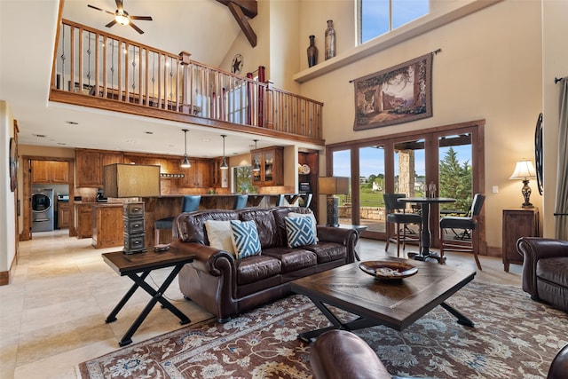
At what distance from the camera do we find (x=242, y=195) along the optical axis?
5.35 metres

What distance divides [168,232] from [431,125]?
545 cm

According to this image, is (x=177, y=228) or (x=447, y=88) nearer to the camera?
(x=177, y=228)

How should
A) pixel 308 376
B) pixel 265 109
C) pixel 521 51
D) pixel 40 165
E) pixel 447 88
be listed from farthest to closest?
1. pixel 40 165
2. pixel 265 109
3. pixel 447 88
4. pixel 521 51
5. pixel 308 376

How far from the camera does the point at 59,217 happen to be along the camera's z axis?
8.72m

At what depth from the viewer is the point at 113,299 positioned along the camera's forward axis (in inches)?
117

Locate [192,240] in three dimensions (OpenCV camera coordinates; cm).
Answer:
(-91, 51, 276)

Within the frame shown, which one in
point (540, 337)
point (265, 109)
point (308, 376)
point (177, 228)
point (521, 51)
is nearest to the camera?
point (308, 376)

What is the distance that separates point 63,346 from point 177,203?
309 cm

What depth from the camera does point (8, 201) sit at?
12.2 ft

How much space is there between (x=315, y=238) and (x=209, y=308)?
152cm

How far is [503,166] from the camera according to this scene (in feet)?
15.4

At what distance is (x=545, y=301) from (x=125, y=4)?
9.87 m

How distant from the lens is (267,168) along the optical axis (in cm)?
734

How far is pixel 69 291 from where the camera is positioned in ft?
10.6

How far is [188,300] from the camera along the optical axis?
2896 mm

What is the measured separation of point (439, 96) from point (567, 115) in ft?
7.55

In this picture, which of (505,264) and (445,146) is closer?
(505,264)

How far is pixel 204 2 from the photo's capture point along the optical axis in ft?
25.9

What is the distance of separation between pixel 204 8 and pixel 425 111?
22.2ft

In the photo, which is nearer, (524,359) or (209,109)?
(524,359)

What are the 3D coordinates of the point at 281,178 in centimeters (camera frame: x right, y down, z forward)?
(-6, -28, 720)

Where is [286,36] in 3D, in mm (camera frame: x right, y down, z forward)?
(64, -4414, 8031)
